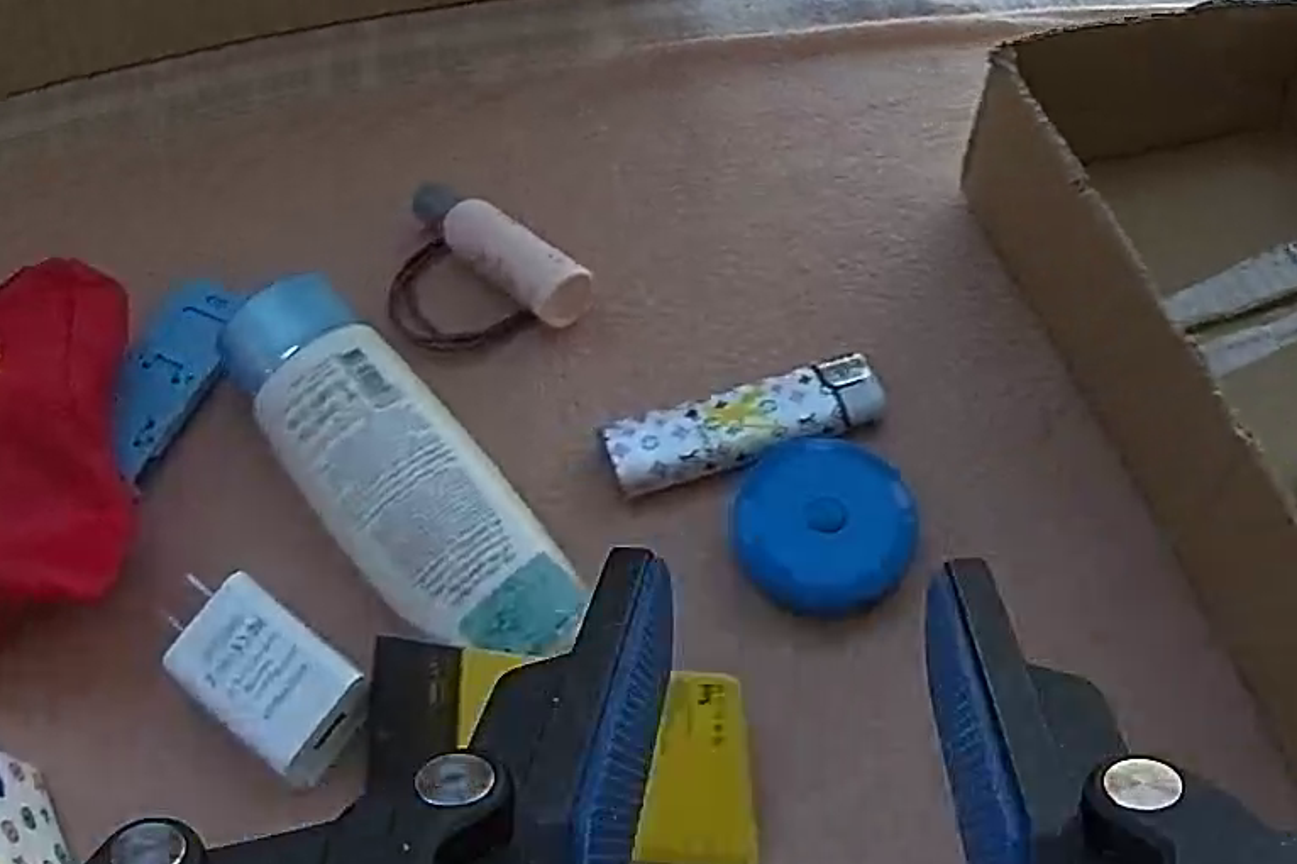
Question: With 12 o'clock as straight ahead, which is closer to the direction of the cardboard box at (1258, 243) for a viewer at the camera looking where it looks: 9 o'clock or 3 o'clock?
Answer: 3 o'clock

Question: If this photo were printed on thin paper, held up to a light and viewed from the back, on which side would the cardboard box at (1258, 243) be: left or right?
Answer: Left

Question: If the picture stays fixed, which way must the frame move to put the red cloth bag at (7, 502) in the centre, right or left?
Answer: Left

